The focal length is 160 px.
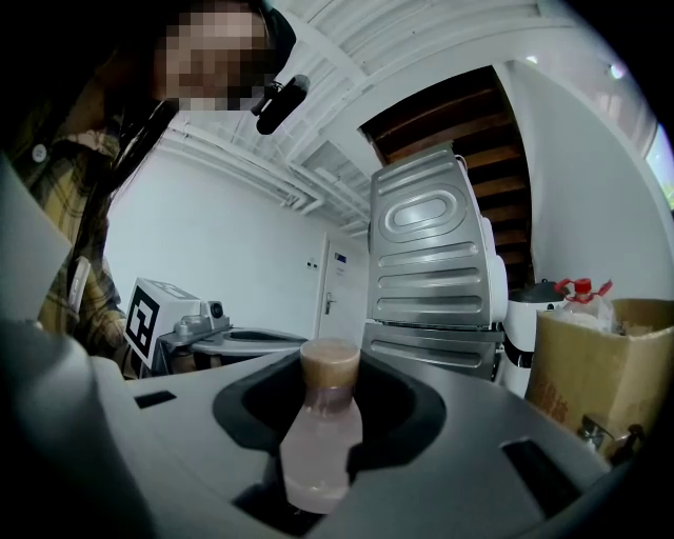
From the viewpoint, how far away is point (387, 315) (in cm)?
60.8

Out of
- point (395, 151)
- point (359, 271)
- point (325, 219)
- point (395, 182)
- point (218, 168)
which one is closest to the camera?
point (395, 182)

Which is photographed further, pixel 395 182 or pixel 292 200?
pixel 292 200

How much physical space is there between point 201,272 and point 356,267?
7.613 feet

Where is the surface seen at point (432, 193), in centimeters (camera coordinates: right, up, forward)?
(41.0, 32.8, 56.6)

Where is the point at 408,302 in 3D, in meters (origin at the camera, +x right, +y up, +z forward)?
(0.277, -0.119, 0.561)

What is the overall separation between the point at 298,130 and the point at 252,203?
1001mm

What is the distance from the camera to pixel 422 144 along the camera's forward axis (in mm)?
1060

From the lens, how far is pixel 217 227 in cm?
146.3

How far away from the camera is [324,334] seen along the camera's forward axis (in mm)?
2237

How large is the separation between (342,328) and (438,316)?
2171 mm

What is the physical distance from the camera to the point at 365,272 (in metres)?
3.02

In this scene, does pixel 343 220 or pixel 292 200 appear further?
pixel 343 220

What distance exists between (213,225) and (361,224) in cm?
208.1

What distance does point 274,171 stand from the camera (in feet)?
4.98

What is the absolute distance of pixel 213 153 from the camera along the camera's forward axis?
3.899 feet

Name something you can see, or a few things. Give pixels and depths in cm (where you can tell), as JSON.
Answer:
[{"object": "open cardboard box", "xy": [596, 363]}, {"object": "small pinkish bottle", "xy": [318, 437]}, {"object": "silver ribbed appliance", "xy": [432, 274], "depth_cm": 51.8}]

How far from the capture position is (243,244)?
5.392 ft
